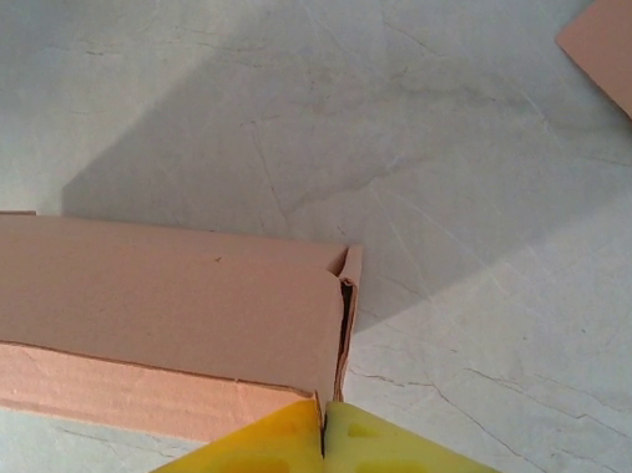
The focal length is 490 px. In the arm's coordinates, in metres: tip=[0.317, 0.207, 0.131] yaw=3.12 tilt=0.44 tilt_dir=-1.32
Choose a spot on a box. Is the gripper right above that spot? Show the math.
Box: at (203, 369)
Going straight down, the gripper lands at: (353, 317)
Error right in the picture ≈ -0.022 m
Error up in the picture ≈ 0.012 m, after correcting for the viewing angle (in raw pixels, the point is below the landing spot)
Picture right, in the arm's axes = (cos(yaw), sin(yaw)) = (cos(3.12), sin(3.12)) = (-1.000, 0.022)
Picture up, in the arm's axes = (-sin(yaw), cos(yaw)) = (-0.022, -1.000)
Move = error right × picture right + error up × picture up = -0.022 × (-1.000, 0.022) + 0.012 × (-0.022, -1.000) = (0.022, -0.012) m
New position = tip + move = (0.317, 0.207) + (0.022, -0.012) = (0.339, 0.195) m
Distance to move = √(0.022² + (-0.012)²) = 0.025 m
Lined up (within 0.02 m)? 0.025 ≥ 0.02, so no
